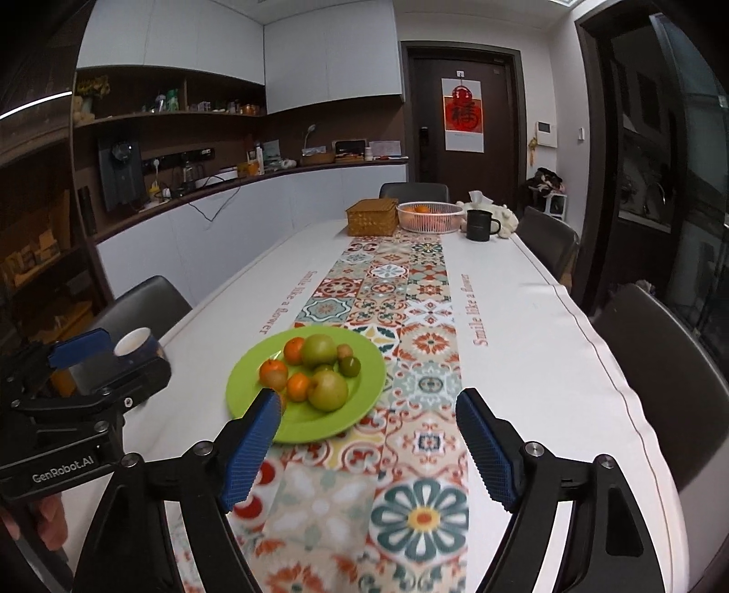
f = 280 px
Q: Estimate the extra distance from the camera to pixel (372, 74) compared with pixel (209, 188). Reply in plain English.
A: Approximately 22.3 centimetres.
Q: Tell me the distance from the camera to pixel (502, 473). Reply in plain English.
A: That's 6.8 centimetres.
Q: Say which is nearer to the lens: pixel (291, 226) or pixel (207, 463). Reply in plain English.
A: It looks like pixel (207, 463) is nearer.
Q: how far past pixel (168, 426) is pixel (522, 247), depth-wise
Reply in plain English.
A: It's 50.7 centimetres deeper.
